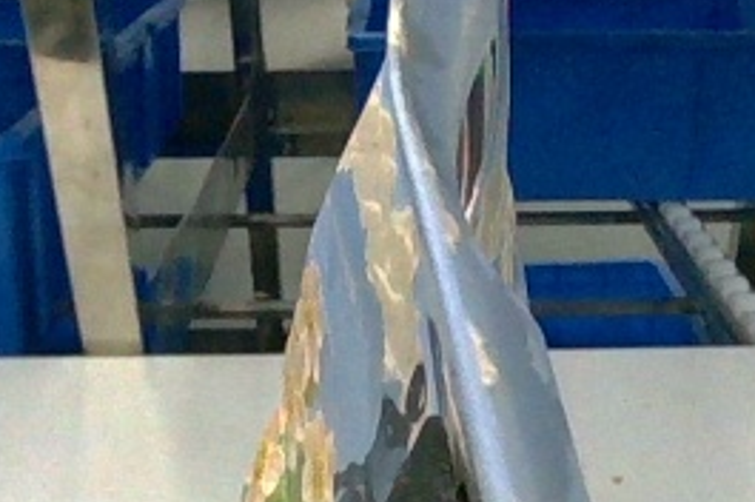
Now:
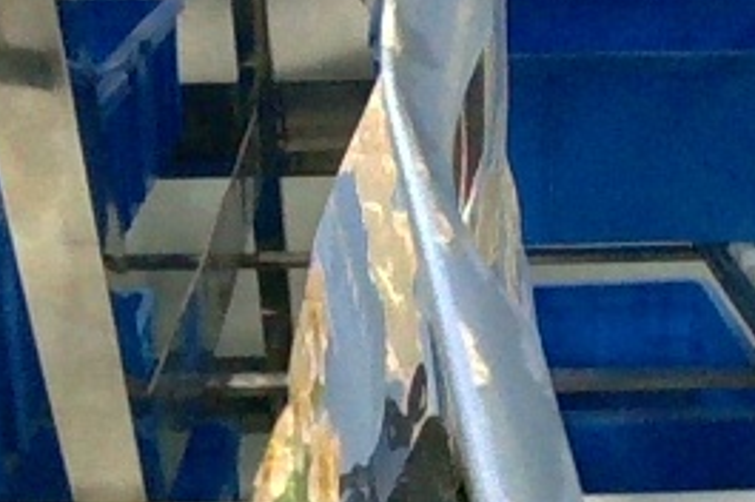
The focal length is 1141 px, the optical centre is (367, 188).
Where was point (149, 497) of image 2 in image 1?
[146, 351]
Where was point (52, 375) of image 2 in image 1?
[70, 240]
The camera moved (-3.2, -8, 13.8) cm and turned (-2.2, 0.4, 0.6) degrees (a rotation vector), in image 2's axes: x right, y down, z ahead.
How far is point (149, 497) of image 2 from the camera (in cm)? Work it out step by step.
In image 1: (146, 351)
Lens distortion: small
Without the rotation = (146, 351) rotated by (2.2, -0.4, -0.6) degrees = (140, 309)
Shift in y = 309 - 497 = -188 px
Pixels from centre = 309 - 188 = 121 px
Depth = (focal length × move down - pixels from centre × move ahead) / shift = (1141 × (-8) - 121 × 13.8) / (-188) = (-9128 - 1669.8) / (-188) = -10797.8 / (-188) = 57.4 cm
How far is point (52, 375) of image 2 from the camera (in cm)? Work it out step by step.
In image 1: (70, 240)
Lens distortion: small
Without the rotation = (70, 240) rotated by (2.2, -0.4, -0.6) degrees = (62, 199)
Shift in y = 199 - 375 = -176 px
Pixels from centre = 199 - 188 = 11 px
Depth = (focal length × move down - pixels from centre × move ahead) / shift = (1141 × (-8) - 11 × 13.8) / (-176) = (-9128 - 151.8) / (-176) = -9279.8 / (-176) = 52.7 cm
